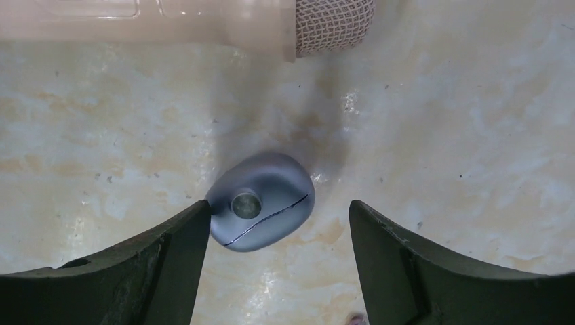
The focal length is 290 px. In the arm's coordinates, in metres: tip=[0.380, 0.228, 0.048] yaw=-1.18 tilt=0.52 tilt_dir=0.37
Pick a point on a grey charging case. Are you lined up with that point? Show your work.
Grey charging case: at (260, 198)
Spot straight below the gripper: (279, 204)
Offset right in the picture ≈ -0.009 m
Offset up in the picture ≈ 0.009 m
Picture right, in the arm's axes = (cos(yaw), sin(yaw)) = (cos(-1.18), sin(-1.18)) = (0.381, -0.925)
Picture up, in the arm's axes = (-sin(yaw), cos(yaw)) = (0.925, 0.381)
Move = offset right × picture right + offset up × picture up = -0.009 × (0.381, -0.925) + 0.009 × (0.925, 0.381) = (0.005, 0.012) m
New position = tip + move = (0.380, 0.228) + (0.005, 0.012) = (0.385, 0.240) m
Distance to move = √(0.005² + 0.012²) = 0.013 m
Lined up (within 0.02 m)? 0.013 < 0.02, so yes
